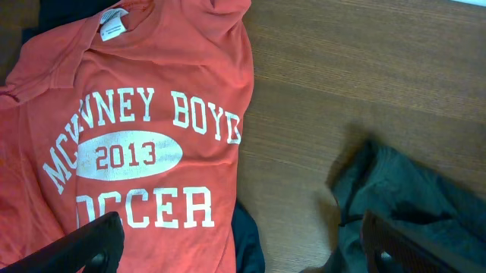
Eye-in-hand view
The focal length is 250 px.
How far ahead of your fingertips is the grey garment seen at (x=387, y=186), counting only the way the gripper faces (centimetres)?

Approximately 18.4 centimetres.

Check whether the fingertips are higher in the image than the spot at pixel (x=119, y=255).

Yes.

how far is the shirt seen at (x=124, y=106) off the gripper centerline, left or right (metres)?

0.145 metres left.

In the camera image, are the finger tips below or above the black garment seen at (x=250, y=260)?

Above.

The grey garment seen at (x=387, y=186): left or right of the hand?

Right.

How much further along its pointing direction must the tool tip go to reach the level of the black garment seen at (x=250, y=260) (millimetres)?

Approximately 140 millimetres.

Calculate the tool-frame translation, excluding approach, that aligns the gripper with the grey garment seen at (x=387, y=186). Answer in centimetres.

18.4 centimetres right / 12.2 centimetres down.

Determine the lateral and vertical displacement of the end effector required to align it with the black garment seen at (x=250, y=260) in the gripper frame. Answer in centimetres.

1.0 centimetres right / 20.5 centimetres down.

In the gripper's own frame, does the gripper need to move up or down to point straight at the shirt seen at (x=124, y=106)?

Down.

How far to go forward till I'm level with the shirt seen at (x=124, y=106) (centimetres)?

Approximately 21.4 centimetres.

